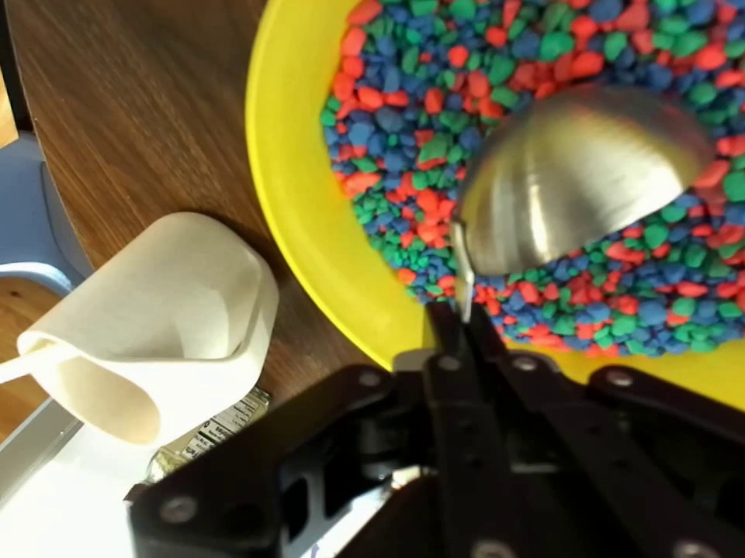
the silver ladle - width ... 3.5 centimetres
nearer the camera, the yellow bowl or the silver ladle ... the silver ladle
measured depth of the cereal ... 18.2 centimetres
